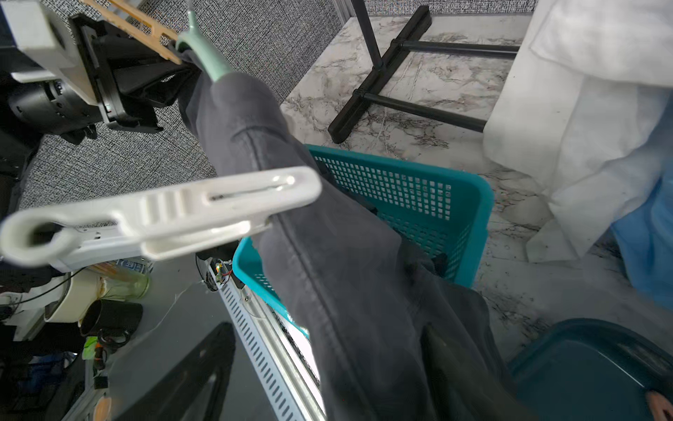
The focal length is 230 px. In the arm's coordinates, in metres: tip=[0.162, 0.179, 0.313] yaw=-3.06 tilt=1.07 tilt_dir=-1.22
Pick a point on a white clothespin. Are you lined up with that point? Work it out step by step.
White clothespin: at (181, 214)
Where the gripper would land if lowered vertically: (329, 338)
Gap right in the image ≈ -0.016 m
Gap up in the image ≈ 0.025 m
Image right, in the arm's axes = (cos(yaw), sin(yaw)) = (cos(-3.06), sin(-3.06)) = (-0.997, -0.082)
Image up, in the arm's axes = (-sin(yaw), cos(yaw)) = (0.082, -0.997)
Move = gap right × image right + gap up × image up = -0.016 × (-0.997, -0.082) + 0.025 × (0.082, -0.997) = (0.018, -0.024) m
Target = tip + move = (0.162, 0.179) + (0.018, -0.024) = (0.180, 0.155) m
Length of the move = √(0.018² + (-0.024)²) = 0.030 m
Lined up (within 0.02 m)? 0.030 ≥ 0.02, so no
